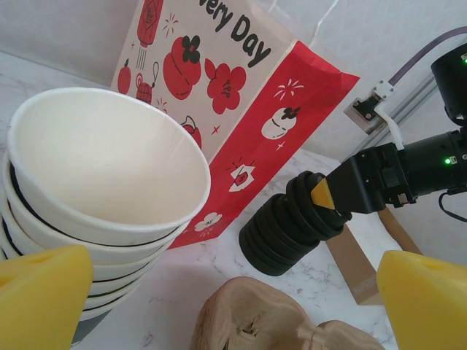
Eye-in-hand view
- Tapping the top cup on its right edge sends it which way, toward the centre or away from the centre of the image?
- Away from the centre
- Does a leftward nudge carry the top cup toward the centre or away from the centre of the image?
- Away from the centre
